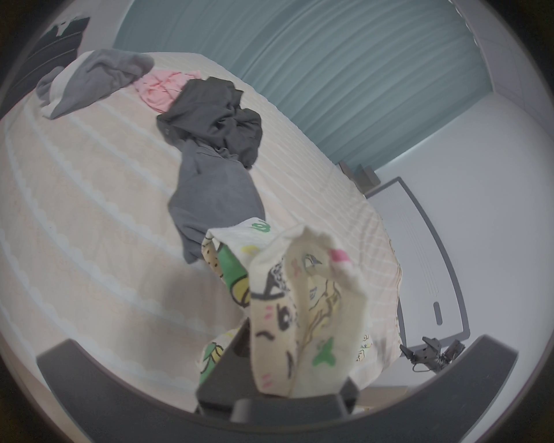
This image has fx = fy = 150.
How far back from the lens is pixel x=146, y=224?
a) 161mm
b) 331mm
a) 161mm

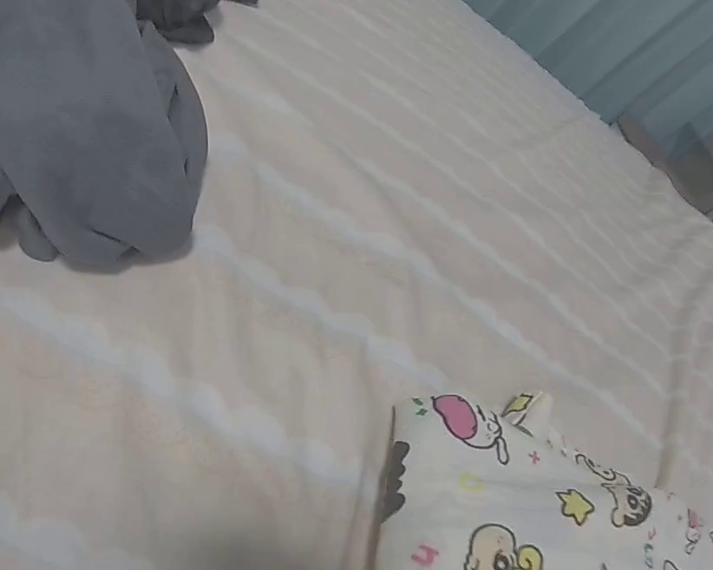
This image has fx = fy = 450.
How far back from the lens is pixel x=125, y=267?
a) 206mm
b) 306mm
a) 206mm

